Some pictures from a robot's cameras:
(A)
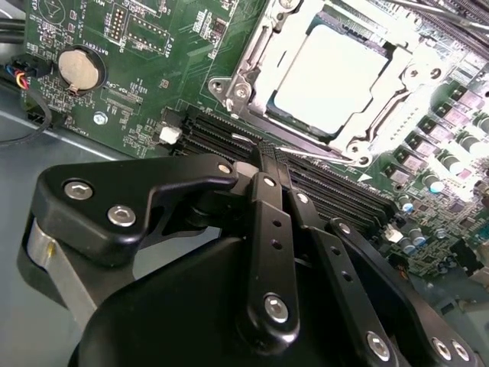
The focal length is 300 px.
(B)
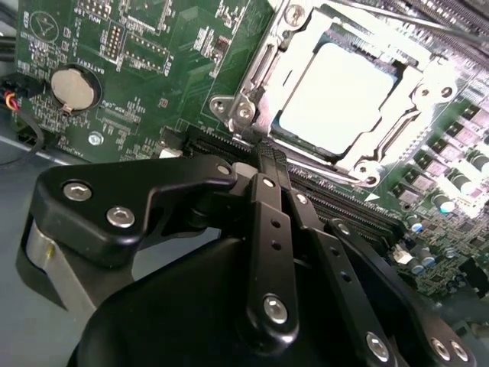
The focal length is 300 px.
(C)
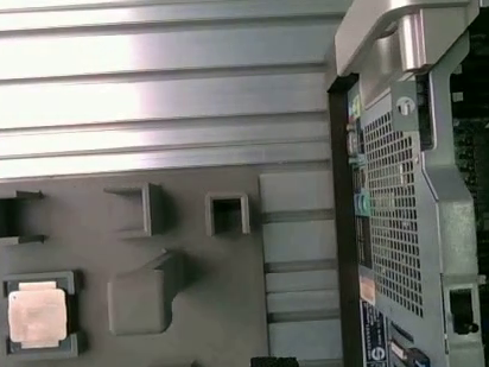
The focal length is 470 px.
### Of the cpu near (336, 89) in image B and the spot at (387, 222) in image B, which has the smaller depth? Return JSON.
{"value": "cpu near (336, 89) in image B"}

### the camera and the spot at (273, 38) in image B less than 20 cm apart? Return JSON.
{"value": true}

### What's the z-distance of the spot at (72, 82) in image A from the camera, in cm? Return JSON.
{"value_cm": 15.5}

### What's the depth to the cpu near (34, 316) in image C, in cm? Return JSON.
{"value_cm": 34.9}

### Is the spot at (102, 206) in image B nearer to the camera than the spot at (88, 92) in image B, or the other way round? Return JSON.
{"value": "spot at (102, 206) in image B"}

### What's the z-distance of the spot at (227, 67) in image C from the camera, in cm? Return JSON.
{"value_cm": 38.3}

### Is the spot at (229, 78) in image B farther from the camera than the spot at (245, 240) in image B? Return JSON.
{"value": true}

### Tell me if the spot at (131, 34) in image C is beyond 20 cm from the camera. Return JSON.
{"value": true}

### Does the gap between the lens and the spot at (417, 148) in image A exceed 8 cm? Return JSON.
{"value": true}

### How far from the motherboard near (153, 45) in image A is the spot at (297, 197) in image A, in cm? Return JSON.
{"value_cm": 10.2}

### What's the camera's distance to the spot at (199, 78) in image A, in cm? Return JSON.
{"value_cm": 15.6}

